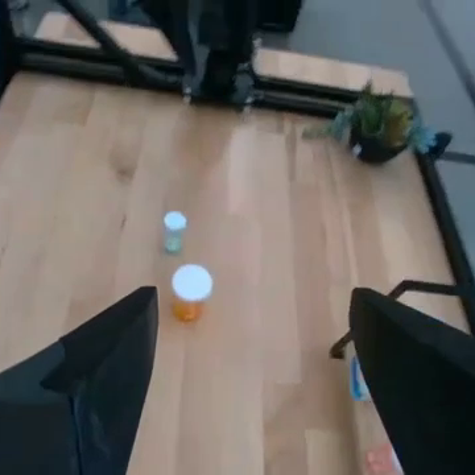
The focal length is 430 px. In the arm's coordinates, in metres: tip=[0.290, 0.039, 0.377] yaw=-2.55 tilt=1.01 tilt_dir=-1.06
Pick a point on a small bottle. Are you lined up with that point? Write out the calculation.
Small bottle: at (176, 219)
Going straight down, the gripper lands: below the picture
Offset right in the picture ≈ -0.013 m
Offset up in the picture ≈ 0.282 m
Picture right, in the arm's axes = (cos(yaw), sin(yaw)) = (cos(-2.55), sin(-2.55)) = (-0.830, -0.558)
Picture up, in the arm's axes = (-sin(yaw), cos(yaw)) = (0.558, -0.830)
Move = offset right × picture right + offset up × picture up = -0.013 × (-0.830, -0.558) + 0.282 × (0.558, -0.830) = (0.168, -0.227) m
Target = tip + move = (0.290, 0.039) + (0.168, -0.227) = (0.458, -0.188) m
Distance to move = √(0.168² + (-0.227)²) = 0.282 m
Lined up (within 0.02 m)? 0.282 ≥ 0.02, so no
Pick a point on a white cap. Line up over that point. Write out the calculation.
White cap: at (193, 279)
Going straight down, the gripper lands: below the picture
Offset right in the picture ≈ 0.010 m
Offset up in the picture ≈ 0.198 m
Picture right, in the arm's axes = (cos(yaw), sin(yaw)) = (cos(-2.55), sin(-2.55)) = (-0.830, -0.558)
Picture up, in the arm's axes = (-sin(yaw), cos(yaw)) = (0.558, -0.830)
Move = offset right × picture right + offset up × picture up = 0.010 × (-0.830, -0.558) + 0.198 × (0.558, -0.830) = (0.102, -0.170) m
Target = tip + move = (0.290, 0.039) + (0.102, -0.170) = (0.392, -0.131) m
Distance to move = √(0.102² + (-0.170)²) = 0.198 m
Lined up before moving (within 0.02 m)? 0.198 ≥ 0.02, so no
